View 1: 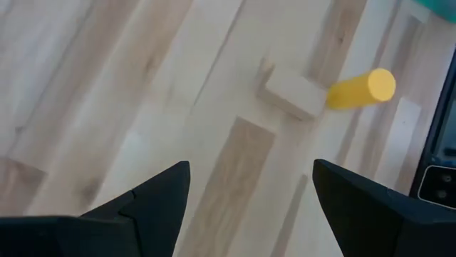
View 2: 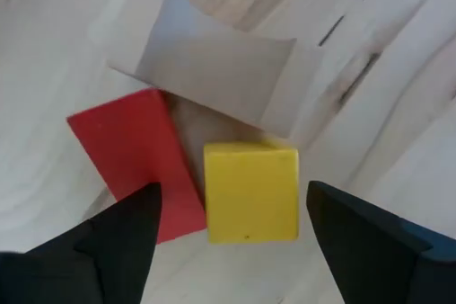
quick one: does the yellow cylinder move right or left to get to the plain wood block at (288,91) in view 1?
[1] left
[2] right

1

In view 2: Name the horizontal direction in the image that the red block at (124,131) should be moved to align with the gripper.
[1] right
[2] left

1

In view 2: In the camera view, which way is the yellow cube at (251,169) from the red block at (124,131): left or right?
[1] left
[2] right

2

